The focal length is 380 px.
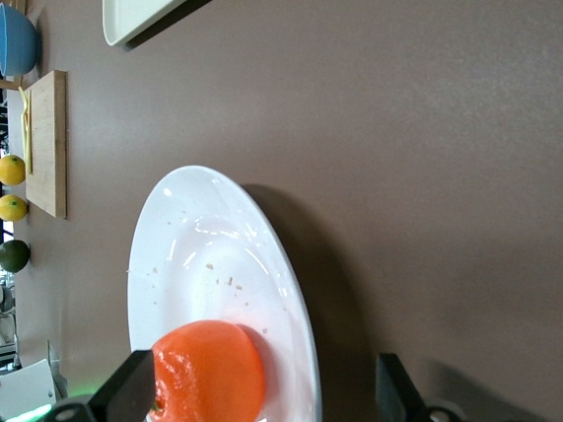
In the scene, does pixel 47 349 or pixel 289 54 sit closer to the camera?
pixel 289 54

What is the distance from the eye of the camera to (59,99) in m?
0.634

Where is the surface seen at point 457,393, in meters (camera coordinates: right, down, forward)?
(0.069, 0.072, 0.145)

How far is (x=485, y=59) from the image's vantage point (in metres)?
0.136

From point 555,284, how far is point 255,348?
0.526ft

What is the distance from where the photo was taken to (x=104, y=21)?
16.56 inches

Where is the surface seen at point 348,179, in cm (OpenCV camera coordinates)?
(3.3, -1.5, 18.6)

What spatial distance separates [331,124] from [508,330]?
120 mm

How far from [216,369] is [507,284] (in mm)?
147

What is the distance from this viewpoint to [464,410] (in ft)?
0.467

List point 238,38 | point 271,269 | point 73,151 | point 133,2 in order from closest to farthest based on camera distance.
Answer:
1. point 271,269
2. point 238,38
3. point 133,2
4. point 73,151

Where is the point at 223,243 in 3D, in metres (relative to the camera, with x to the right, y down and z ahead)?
(-0.038, 0.021, 0.255)

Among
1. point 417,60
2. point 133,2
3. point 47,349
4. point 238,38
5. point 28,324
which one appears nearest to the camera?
point 417,60

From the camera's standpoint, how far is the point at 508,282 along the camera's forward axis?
131 mm

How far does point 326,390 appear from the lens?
0.654 ft

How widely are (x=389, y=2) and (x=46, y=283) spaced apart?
0.902 meters

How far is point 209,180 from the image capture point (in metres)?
0.223

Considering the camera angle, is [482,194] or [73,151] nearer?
[482,194]

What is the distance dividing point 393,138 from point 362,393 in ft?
0.399

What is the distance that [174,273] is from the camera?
0.297 m

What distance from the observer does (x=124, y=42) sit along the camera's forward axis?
0.396 metres

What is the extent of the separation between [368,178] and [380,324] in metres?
0.068

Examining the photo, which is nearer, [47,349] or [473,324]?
[473,324]
